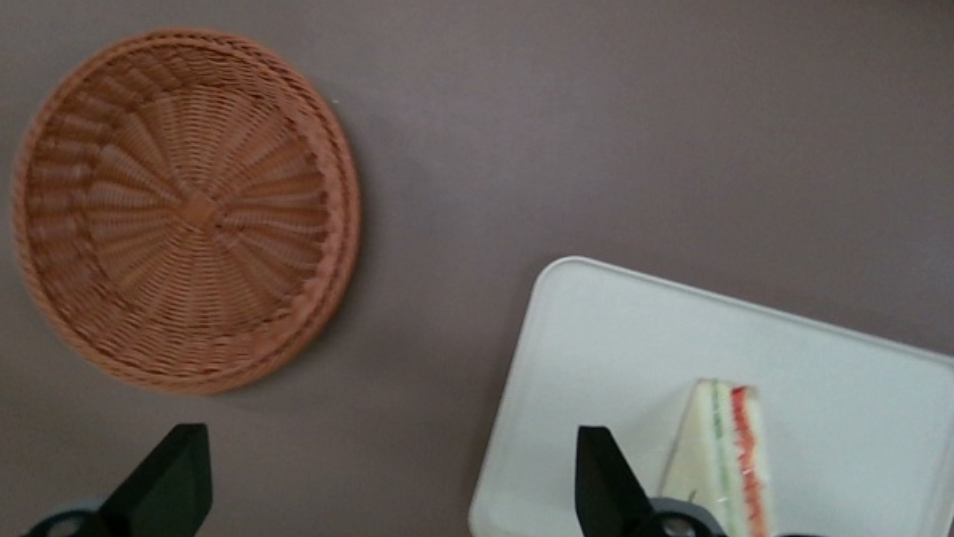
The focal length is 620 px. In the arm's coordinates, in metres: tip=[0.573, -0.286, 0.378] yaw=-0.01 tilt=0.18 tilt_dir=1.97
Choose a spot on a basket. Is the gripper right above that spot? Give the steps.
Basket: pixel (188, 209)
Spot straight below the gripper: (461, 295)
Error right in the image ≈ -0.233 m
Error up in the image ≈ 0.077 m
Image right, in the arm's axes = (cos(yaw), sin(yaw)) = (cos(-0.01), sin(-0.01)) = (1.000, -0.010)
Image up, in the arm's axes = (-sin(yaw), cos(yaw)) = (0.010, 1.000)
Move = error right × image right + error up × image up = -0.233 × (1.000, -0.010) + 0.077 × (0.010, 1.000) = (-0.232, 0.079) m
Goal = tip + move = (0.573, -0.286) + (-0.232, 0.079) = (0.341, -0.207) m
Length of the move = √((-0.232)² + 0.079²) = 0.245 m
Lined up (within 0.02 m)? 0.245 ≥ 0.02, so no
